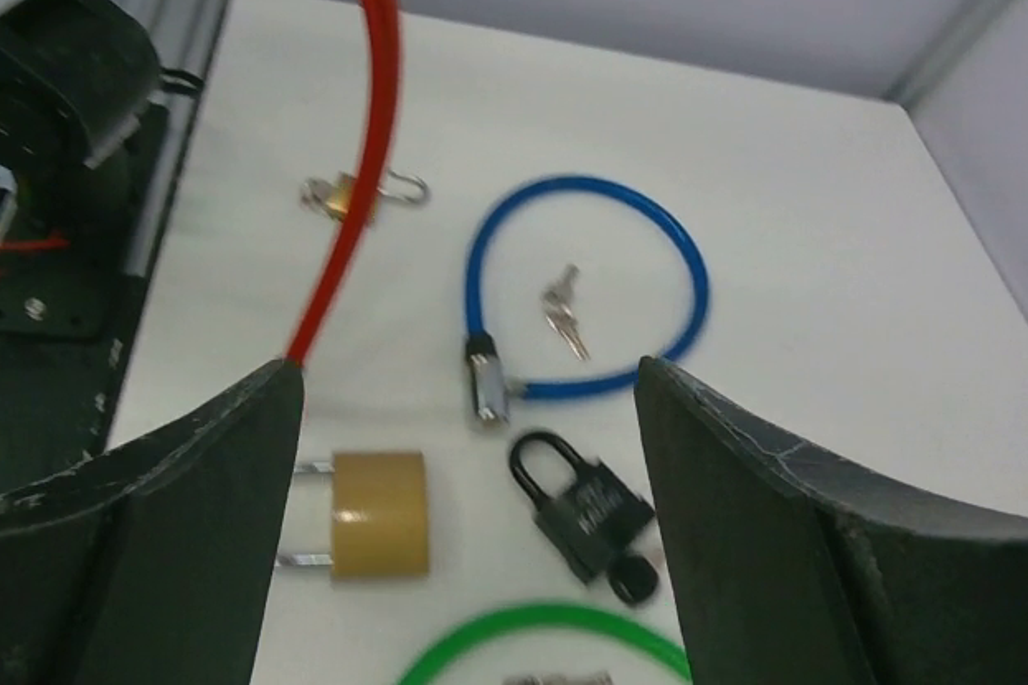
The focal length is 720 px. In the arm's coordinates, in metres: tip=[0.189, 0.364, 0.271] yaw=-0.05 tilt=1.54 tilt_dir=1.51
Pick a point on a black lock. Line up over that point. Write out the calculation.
Black lock: pixel (599, 515)
Spot straight below the gripper: (345, 637)
Error right in the image ~ 0.128 m
Error up in the image ~ 0.061 m
Image right, in the arm's axes = (cos(yaw), sin(yaw)) = (cos(-0.05), sin(-0.05)) = (0.999, -0.050)
Image up, in the arm's axes = (-sin(yaw), cos(yaw)) = (0.050, 0.999)
Move = error right * image right + error up * image up = 0.128 * (0.999, -0.050) + 0.061 * (0.050, 0.999) = (0.131, 0.055) m
New position = tip + move = (0.189, 0.364) + (0.131, 0.055) = (0.320, 0.419) m
Length of the move = sqrt(0.131**2 + 0.055**2) = 0.142 m
Lined up already (within 0.02 m)? 0.142 >= 0.02, so no
